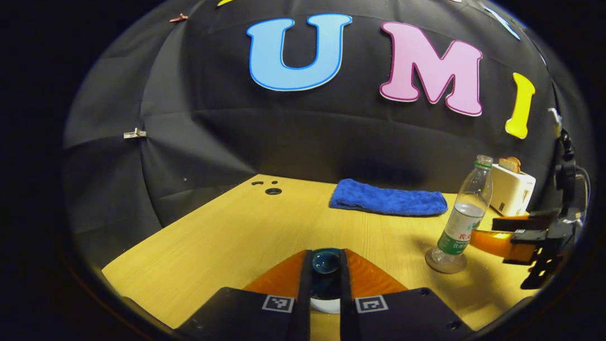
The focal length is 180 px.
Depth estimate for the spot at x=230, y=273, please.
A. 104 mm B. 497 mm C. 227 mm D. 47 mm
C
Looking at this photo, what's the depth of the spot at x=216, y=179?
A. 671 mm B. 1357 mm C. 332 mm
A
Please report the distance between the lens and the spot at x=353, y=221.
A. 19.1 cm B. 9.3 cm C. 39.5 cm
C
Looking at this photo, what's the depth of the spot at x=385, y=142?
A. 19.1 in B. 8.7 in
A
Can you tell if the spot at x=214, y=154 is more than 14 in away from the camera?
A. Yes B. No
A
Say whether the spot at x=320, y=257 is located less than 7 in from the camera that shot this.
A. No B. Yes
B
